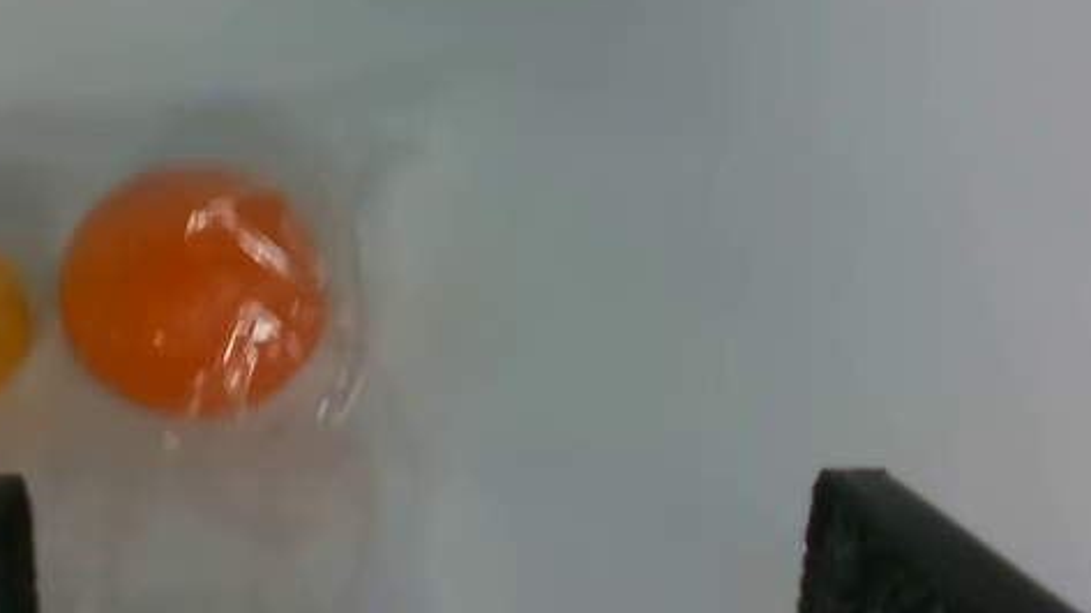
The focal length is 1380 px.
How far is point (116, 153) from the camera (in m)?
0.495
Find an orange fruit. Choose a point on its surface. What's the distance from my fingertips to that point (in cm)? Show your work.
Where the fingertips would meet: at (417, 574), depth ≈ 12.0 cm
Orange fruit: at (190, 291), depth ≈ 39.1 cm
Forward = object depth - fingertip depth = 39.1 - 12.0 = 27.1 cm
Right of the fingertips ≈ -5.3 cm
Down from the fingertips ≈ -1.0 cm
Distance = √(forward² + right² + down²) = √(27.1² + (-5.3)² + (-1.0)²) = 27.6 cm
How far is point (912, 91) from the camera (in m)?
0.453
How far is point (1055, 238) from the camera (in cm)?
42.3
